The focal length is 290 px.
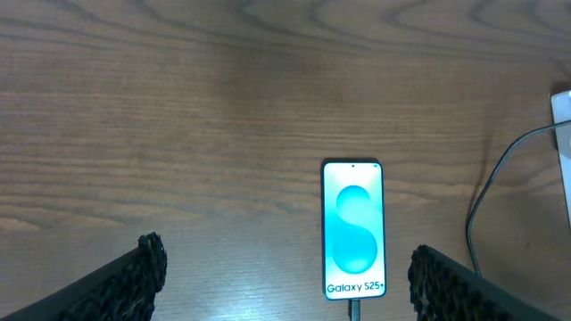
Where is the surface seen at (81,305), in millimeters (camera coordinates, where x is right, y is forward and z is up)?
(-44, 61, -31)

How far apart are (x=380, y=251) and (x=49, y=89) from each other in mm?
405

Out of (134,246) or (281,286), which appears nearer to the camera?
(134,246)

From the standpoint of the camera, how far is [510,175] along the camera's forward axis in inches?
15.42

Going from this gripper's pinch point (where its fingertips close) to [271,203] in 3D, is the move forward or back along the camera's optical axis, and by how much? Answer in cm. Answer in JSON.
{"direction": "forward", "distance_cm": 23.6}

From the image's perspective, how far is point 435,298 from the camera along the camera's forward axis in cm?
8.2

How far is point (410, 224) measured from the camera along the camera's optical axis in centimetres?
35.9

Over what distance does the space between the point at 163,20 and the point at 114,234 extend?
9.52 inches

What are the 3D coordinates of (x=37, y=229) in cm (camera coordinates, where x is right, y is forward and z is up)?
(-25.2, 28.8, -6.9)

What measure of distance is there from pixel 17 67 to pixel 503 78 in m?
0.60

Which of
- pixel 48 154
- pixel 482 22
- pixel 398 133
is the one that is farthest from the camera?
pixel 482 22

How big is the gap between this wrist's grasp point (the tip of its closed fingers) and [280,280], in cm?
25.1

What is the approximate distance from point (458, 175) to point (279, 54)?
277mm

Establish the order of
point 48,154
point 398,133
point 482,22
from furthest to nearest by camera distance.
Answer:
point 482,22, point 398,133, point 48,154

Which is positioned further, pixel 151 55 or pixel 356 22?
pixel 356 22

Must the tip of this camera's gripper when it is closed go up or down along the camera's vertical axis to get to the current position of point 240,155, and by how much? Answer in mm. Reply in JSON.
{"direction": "up", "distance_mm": 40}

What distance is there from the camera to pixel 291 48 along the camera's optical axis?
0.35 metres

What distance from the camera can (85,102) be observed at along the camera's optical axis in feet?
1.01

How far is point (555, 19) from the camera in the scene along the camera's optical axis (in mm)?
432

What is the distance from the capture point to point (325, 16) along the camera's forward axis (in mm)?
366

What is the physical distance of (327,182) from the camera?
0.34m

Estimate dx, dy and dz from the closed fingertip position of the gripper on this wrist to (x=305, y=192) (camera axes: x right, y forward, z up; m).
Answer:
(0.022, 0.244, -0.003)

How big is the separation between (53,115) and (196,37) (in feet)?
0.57

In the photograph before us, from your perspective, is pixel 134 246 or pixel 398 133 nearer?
pixel 134 246

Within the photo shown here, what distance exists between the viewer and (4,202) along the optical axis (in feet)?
0.94

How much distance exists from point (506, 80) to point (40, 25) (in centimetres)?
58.2

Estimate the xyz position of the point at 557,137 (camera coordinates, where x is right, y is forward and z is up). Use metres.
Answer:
(0.382, 0.407, 0.033)
